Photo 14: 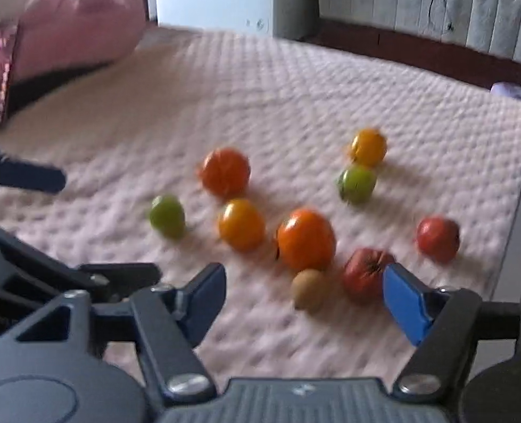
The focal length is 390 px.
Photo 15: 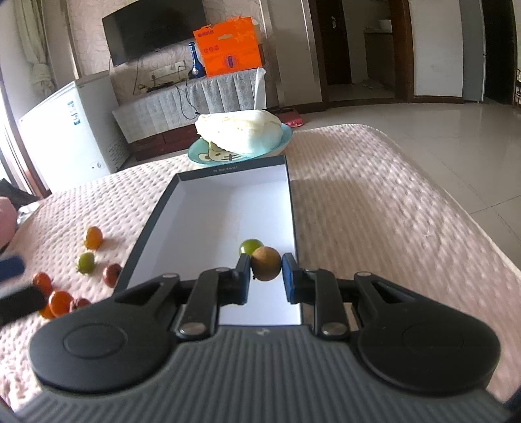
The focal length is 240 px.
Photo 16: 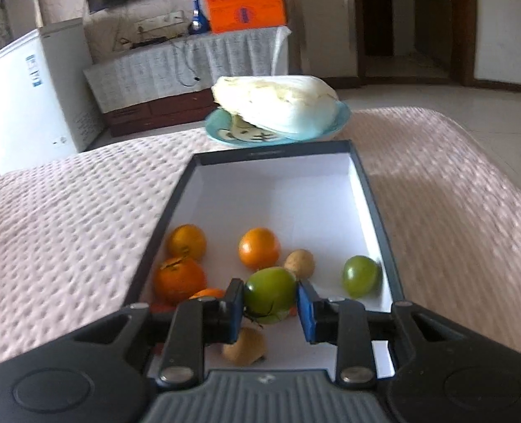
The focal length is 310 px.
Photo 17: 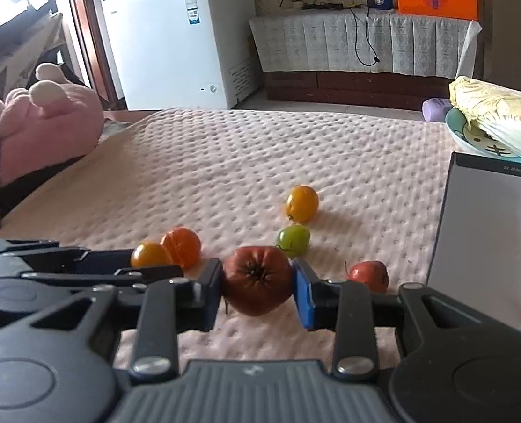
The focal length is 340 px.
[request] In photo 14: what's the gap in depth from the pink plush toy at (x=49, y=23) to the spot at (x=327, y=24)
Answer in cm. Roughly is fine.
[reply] 138
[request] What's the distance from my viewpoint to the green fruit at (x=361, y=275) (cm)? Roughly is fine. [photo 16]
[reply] 20
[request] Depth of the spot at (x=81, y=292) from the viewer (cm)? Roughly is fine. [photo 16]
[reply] 25
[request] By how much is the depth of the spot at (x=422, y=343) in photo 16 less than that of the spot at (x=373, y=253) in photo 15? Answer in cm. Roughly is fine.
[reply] 16
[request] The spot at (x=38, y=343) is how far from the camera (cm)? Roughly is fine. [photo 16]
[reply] 20
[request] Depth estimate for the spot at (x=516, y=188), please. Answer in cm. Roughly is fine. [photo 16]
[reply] 27
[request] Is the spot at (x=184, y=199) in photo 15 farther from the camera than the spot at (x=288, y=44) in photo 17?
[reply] no
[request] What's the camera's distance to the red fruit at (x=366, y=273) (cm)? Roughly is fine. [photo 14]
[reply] 21
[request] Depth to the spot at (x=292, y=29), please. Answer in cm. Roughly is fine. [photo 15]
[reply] 164
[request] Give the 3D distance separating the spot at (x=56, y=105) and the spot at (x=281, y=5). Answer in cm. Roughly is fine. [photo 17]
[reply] 196
